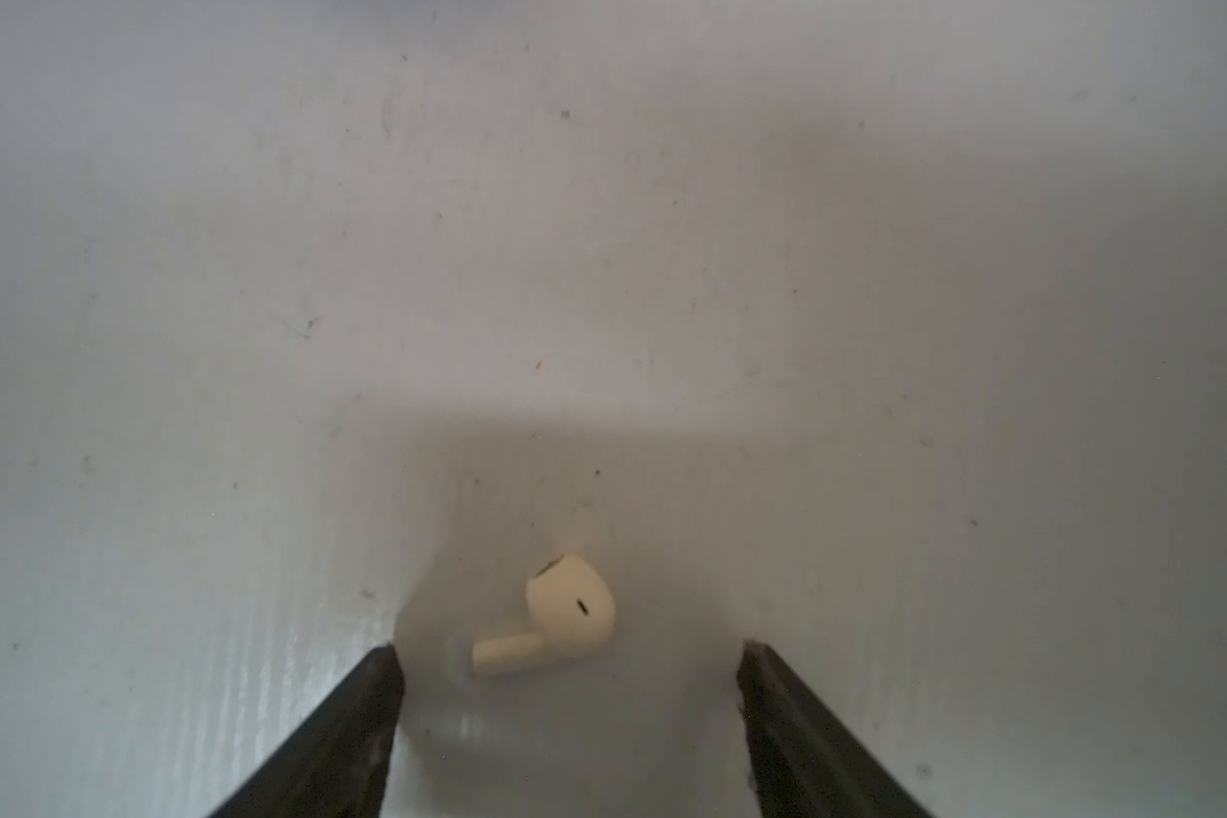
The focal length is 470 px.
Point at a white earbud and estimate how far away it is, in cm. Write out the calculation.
Position in the image: (573, 614)
Opposite edges: (486, 676), (604, 582)
Size in the image = sqrt((604 - 486)^2 + (676 - 582)^2) = 151 px
True size ≈ 3.1 cm
Distance = focal length * true size / size in the image = 470 * 3.1 / 151 = 9.6 cm
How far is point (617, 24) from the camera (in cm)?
10.4
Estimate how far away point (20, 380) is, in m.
0.10
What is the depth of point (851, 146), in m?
0.10
